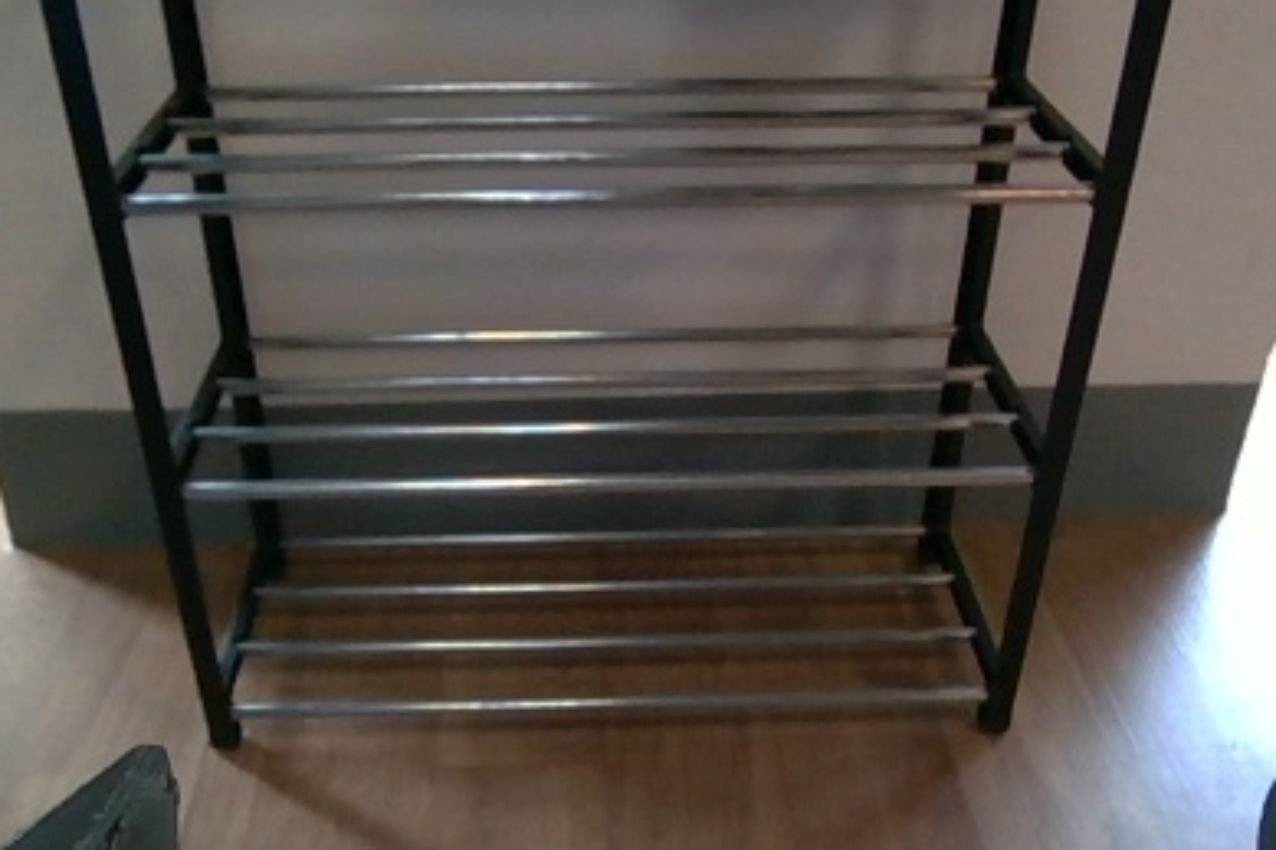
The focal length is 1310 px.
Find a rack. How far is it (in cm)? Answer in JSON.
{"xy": [785, 533], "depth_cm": 98.5}
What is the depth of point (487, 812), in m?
0.769
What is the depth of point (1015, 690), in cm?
85.7
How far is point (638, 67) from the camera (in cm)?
80.8
